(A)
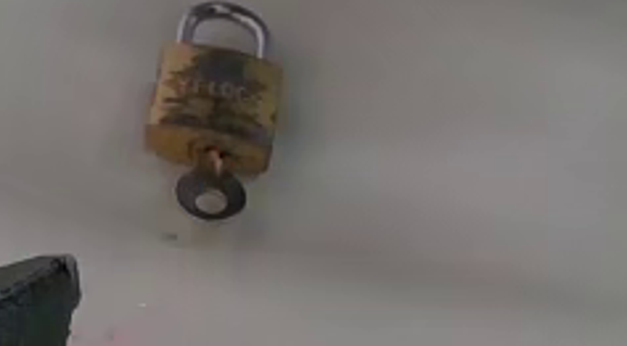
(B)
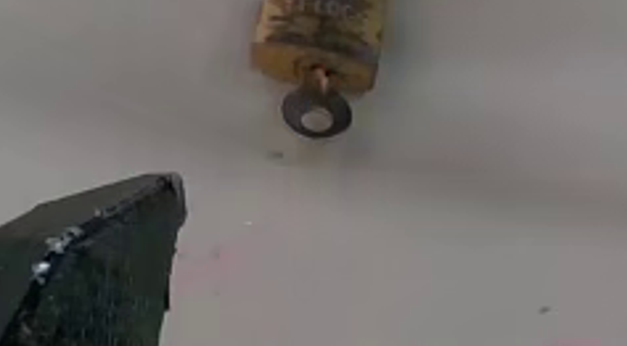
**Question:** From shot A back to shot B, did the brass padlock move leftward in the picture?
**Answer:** no

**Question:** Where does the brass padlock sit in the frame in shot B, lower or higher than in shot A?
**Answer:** higher

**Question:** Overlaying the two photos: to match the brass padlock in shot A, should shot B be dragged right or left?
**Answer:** left

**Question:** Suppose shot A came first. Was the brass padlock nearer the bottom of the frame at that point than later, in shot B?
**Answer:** yes

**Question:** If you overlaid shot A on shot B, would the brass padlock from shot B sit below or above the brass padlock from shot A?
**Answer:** above

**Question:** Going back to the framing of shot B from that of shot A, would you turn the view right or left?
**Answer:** left

